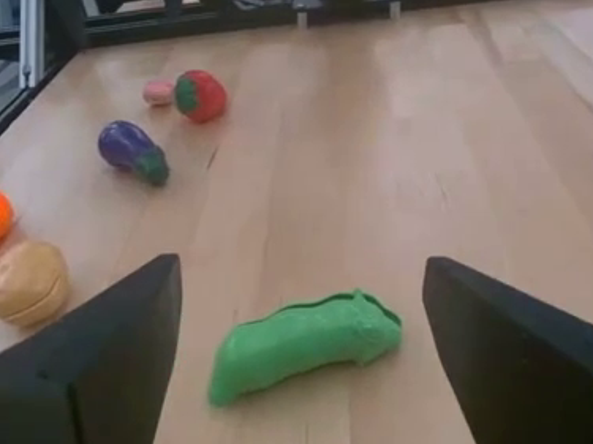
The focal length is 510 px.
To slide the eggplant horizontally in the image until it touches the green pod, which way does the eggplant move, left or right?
right
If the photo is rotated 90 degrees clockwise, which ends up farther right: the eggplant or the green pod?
the eggplant
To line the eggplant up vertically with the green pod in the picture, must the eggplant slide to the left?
no
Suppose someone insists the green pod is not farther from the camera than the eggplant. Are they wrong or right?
right
